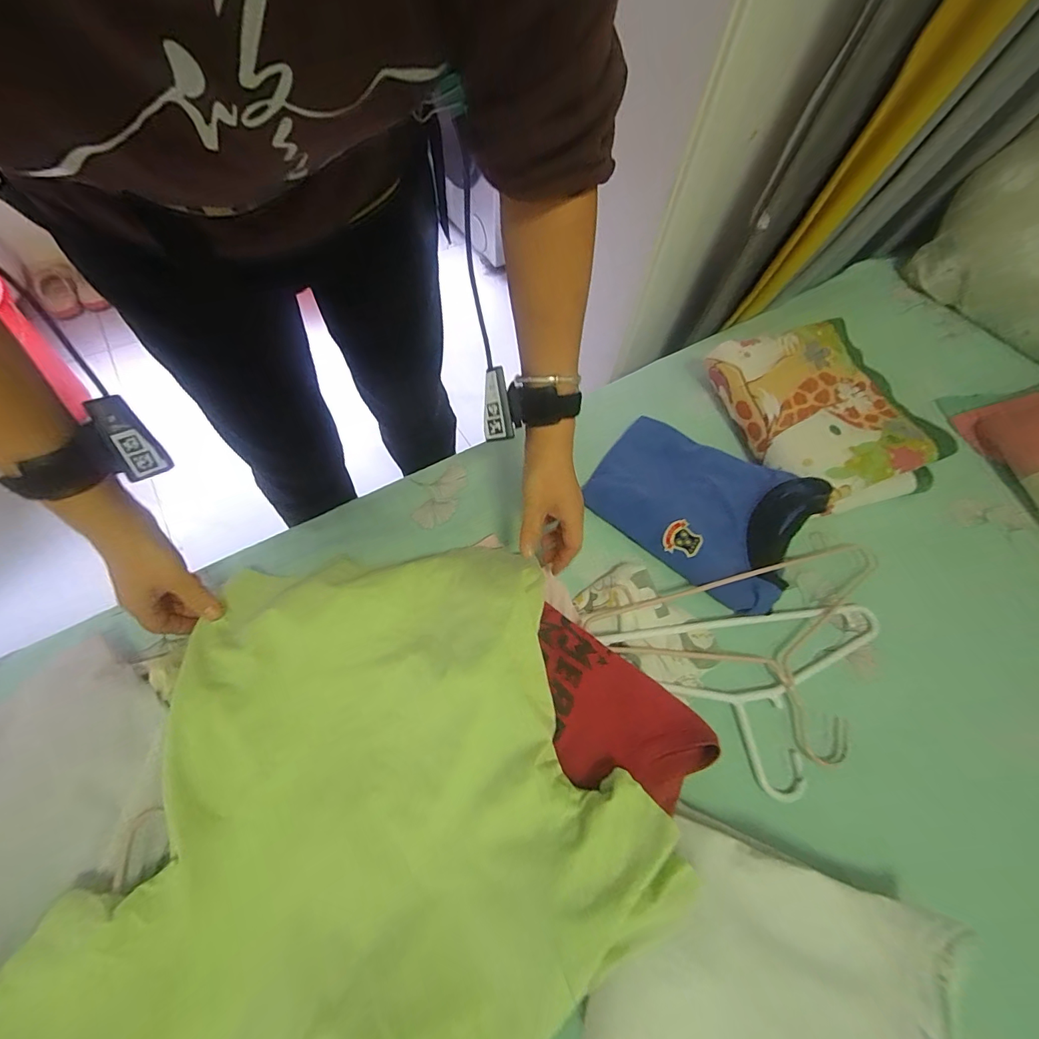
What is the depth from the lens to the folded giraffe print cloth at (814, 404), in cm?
64.3
